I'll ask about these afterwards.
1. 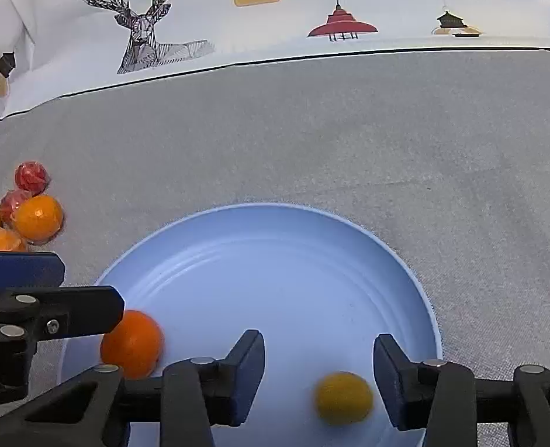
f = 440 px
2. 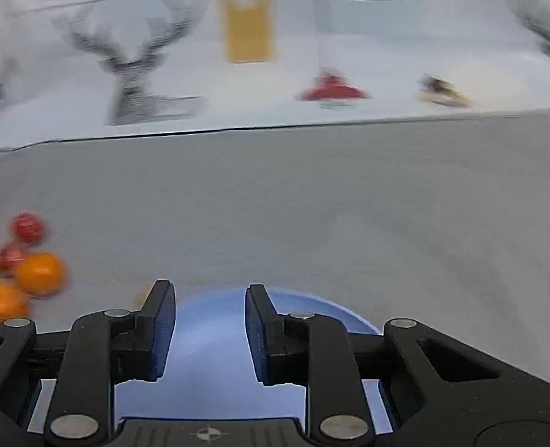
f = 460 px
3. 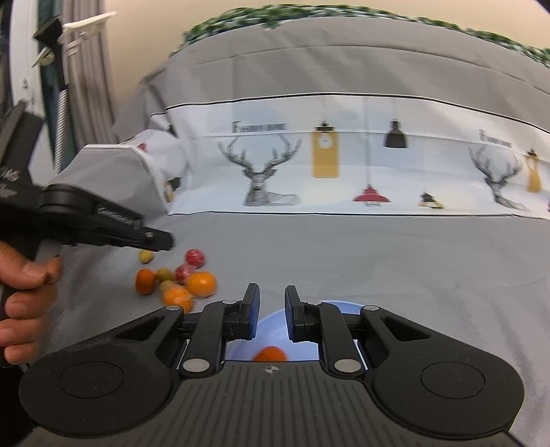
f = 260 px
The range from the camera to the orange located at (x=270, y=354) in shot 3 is 22 centimetres.
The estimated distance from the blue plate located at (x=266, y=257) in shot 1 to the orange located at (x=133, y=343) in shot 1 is 10 centimetres.
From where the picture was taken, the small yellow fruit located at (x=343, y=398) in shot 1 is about 19 centimetres away.
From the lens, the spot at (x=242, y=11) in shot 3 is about 55 centimetres away.
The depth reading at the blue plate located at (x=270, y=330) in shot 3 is 27 centimetres.
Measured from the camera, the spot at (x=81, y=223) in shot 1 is 32 centimetres away.
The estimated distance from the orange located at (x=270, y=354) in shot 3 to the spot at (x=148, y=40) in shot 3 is 105 centimetres.
